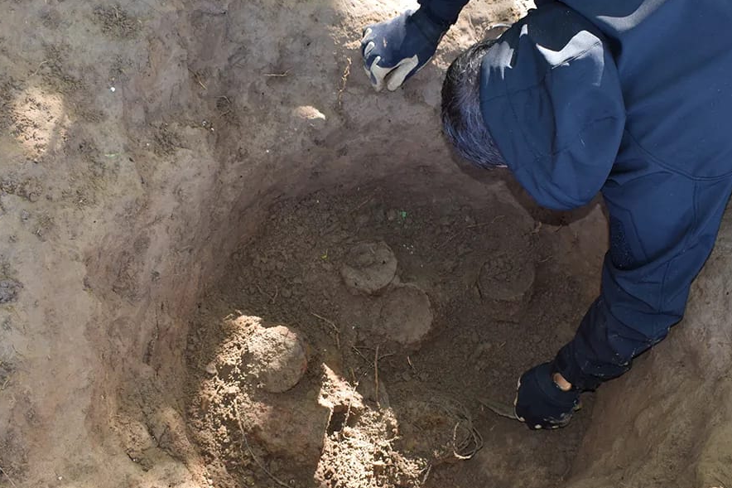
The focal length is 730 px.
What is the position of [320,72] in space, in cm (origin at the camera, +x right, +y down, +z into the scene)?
(-16, -61, 263)

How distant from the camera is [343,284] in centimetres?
280

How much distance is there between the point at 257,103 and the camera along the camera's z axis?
8.59 feet

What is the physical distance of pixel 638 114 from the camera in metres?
1.64

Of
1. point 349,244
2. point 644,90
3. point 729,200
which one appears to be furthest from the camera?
point 349,244

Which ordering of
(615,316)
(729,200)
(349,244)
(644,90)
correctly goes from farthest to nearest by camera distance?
(349,244) → (729,200) → (615,316) → (644,90)

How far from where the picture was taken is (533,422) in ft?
8.28

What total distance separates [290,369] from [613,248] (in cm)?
111

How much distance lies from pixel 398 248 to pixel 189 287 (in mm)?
868

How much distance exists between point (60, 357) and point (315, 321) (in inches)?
39.0

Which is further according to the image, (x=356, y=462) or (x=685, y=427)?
(x=356, y=462)

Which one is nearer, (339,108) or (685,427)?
(685,427)

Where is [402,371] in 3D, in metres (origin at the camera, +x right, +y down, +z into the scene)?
(0.14, 0.49, 2.78)

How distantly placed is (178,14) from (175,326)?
104cm

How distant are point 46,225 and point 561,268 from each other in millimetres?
1902

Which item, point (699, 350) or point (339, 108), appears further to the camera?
point (339, 108)

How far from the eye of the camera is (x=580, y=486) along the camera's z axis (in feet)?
7.34

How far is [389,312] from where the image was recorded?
9.14 feet

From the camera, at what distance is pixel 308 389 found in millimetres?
2522

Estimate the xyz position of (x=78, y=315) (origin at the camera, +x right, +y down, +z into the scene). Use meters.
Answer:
(-0.82, 0.20, 2.08)

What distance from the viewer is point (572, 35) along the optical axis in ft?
5.33

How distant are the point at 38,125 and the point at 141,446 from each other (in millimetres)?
991

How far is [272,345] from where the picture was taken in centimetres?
247
